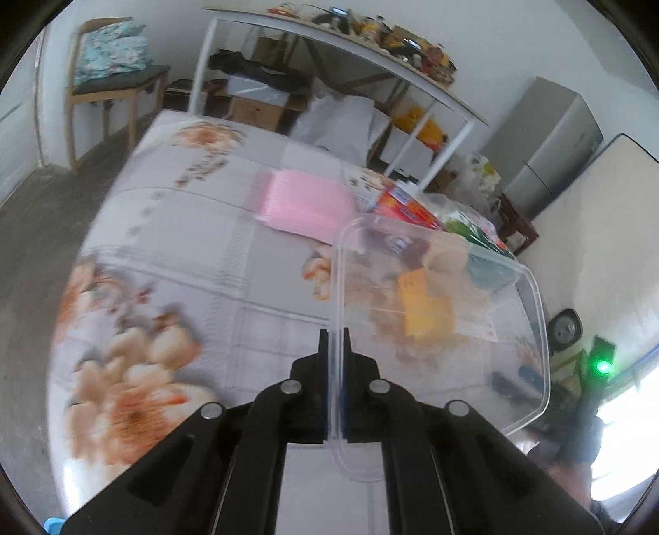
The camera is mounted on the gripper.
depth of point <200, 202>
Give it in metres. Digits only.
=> 0.22
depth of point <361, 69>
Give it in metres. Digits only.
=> 1.34
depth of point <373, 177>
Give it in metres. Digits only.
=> 0.39
